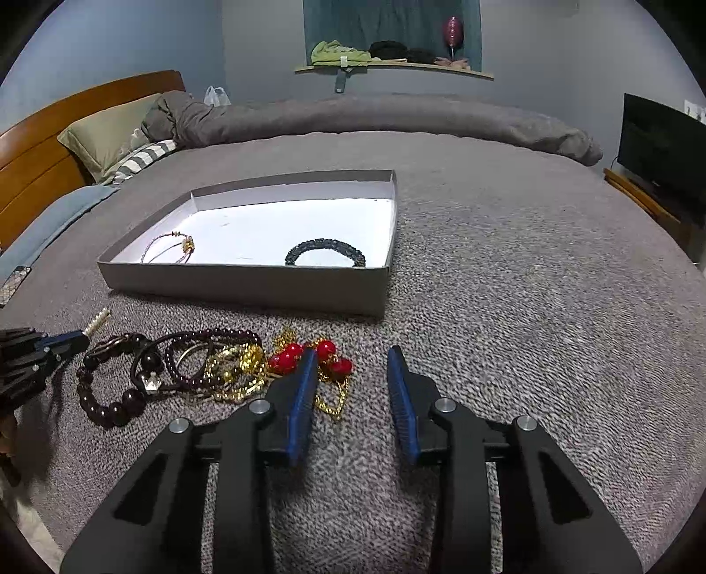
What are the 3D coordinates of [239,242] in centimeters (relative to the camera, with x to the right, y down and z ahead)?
(-11.0, -4.7, 25.4)

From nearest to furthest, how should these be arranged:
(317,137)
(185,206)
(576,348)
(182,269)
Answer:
(576,348), (182,269), (185,206), (317,137)

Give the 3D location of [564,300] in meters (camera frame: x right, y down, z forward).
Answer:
(0.157, 0.008, 0.153)

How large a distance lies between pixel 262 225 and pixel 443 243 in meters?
0.186

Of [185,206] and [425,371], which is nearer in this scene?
[425,371]

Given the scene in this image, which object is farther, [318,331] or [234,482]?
[318,331]

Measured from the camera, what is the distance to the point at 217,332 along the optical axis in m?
0.154

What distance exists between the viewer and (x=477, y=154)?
49.0 cm

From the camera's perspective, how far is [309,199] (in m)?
0.316

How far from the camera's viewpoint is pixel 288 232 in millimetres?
260

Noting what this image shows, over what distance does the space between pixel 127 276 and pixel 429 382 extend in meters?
0.249

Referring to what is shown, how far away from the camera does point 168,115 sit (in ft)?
2.689

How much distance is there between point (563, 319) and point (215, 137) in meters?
1.081

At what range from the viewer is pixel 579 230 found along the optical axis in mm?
236

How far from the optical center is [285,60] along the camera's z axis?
163.5 cm

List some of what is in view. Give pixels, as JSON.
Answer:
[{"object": "gold chain", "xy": [238, 371]}, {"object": "purple bead strand", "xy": [233, 334]}, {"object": "dark braided bracelet", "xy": [325, 251]}]

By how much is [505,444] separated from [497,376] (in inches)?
2.50

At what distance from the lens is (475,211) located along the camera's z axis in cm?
27.2
